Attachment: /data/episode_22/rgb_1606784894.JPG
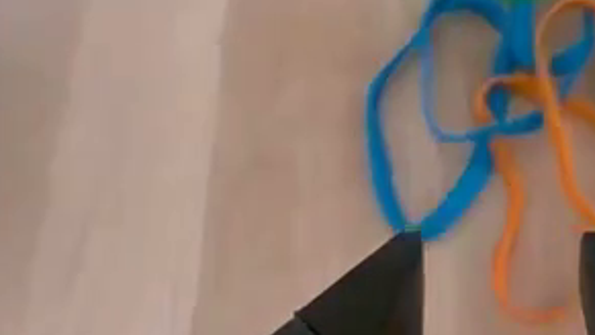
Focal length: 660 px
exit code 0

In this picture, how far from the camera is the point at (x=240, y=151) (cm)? approx. 19.6 cm
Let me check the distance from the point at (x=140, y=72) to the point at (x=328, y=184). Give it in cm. approx. 7.0 cm
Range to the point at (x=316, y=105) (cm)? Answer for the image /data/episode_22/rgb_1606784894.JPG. approx. 19.5 cm
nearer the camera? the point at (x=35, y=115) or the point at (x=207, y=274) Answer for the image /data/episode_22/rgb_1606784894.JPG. the point at (x=207, y=274)
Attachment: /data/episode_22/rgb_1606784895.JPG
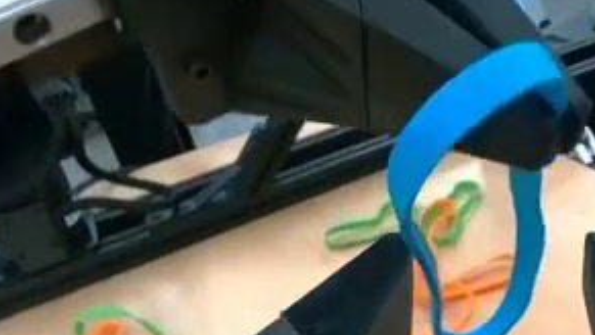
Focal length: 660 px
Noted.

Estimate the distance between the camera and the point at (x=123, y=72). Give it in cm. approx. 81.0 cm
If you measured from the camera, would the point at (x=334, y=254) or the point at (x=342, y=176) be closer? the point at (x=334, y=254)
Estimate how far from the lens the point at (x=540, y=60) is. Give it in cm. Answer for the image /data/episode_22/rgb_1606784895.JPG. approx. 9.7 cm
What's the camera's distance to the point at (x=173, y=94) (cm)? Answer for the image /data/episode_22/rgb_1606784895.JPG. approx. 13.6 cm
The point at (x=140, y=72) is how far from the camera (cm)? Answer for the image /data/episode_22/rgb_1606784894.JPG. approx. 21.4 cm
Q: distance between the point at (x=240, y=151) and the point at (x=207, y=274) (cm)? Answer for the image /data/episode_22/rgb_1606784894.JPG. approx. 3.5 cm
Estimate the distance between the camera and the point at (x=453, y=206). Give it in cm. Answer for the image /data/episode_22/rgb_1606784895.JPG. approx. 44.5 cm
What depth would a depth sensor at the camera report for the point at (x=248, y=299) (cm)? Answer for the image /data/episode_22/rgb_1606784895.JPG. approx. 42.3 cm
